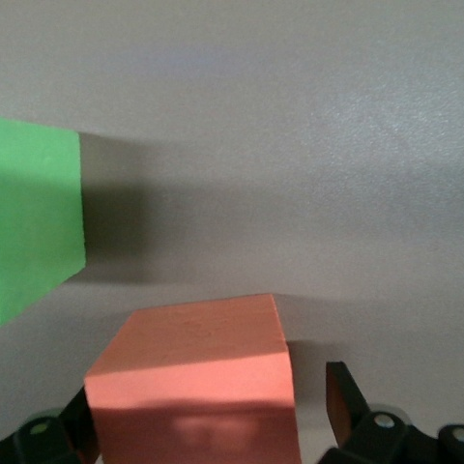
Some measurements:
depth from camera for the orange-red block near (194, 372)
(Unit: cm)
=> 10.9 centimetres.
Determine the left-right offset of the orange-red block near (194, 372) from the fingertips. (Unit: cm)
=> Left: 0.5 centimetres.
